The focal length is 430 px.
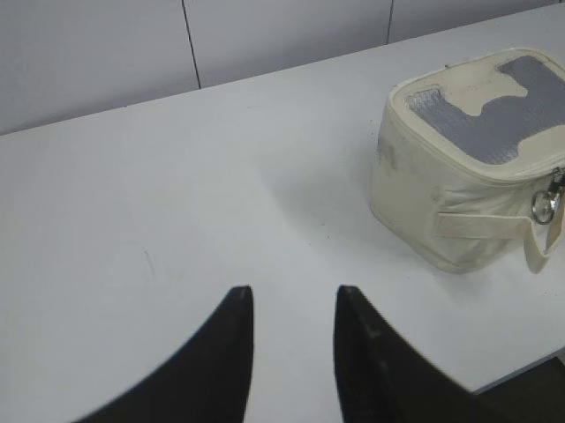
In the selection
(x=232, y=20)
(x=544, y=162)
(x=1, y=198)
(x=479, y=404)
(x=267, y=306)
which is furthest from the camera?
(x=232, y=20)

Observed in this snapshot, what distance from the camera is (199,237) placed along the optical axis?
467 millimetres

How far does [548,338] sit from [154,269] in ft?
1.202

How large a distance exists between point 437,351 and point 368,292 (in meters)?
0.078

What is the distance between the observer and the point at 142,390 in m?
0.071

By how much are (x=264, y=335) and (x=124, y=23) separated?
45.7 cm

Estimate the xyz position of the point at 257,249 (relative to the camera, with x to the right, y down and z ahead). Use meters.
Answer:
(-0.030, 0.054, 0.457)

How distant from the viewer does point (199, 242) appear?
46.1 cm

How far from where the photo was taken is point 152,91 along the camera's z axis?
67.1 centimetres

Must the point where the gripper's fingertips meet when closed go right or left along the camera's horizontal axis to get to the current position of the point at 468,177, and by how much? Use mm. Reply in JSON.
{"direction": "right", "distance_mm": 140}

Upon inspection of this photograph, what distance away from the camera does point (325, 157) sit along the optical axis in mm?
562

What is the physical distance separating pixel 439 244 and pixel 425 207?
41 millimetres

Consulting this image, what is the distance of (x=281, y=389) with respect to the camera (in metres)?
0.349

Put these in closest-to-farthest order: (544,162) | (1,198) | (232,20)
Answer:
(544,162)
(1,198)
(232,20)

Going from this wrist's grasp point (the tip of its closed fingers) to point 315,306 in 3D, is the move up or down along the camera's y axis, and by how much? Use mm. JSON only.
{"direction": "down", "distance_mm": 69}

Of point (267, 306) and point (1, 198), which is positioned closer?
point (267, 306)

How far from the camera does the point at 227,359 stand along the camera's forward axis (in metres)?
0.082

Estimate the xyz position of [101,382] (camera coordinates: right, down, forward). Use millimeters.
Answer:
(-150, 150, 355)

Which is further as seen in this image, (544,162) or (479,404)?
(544,162)

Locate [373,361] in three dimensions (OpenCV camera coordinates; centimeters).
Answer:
(1.6, 3.0, 8.0)

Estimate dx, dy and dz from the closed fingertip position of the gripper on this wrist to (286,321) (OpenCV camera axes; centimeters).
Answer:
(-0.1, 8.0, 27.9)

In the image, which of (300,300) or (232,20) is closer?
(300,300)

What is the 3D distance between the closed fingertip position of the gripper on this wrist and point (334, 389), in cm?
26.0

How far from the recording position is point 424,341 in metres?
0.378

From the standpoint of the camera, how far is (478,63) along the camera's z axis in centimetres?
42.2

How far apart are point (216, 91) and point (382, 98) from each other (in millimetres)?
255

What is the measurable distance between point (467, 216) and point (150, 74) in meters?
0.500
